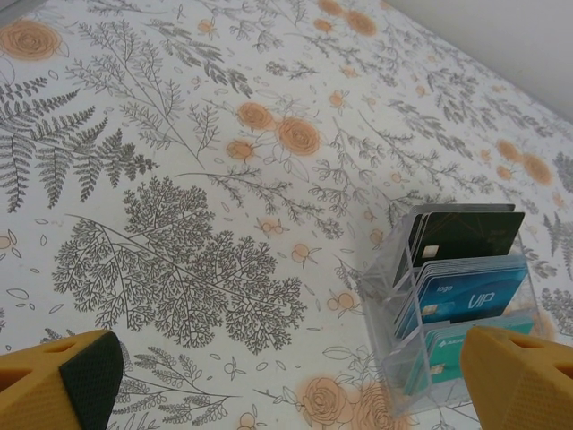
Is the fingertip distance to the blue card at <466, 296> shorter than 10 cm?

No.

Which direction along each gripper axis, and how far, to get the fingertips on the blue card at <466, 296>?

11.6 cm right, 7.4 cm down, 11.5 cm forward.

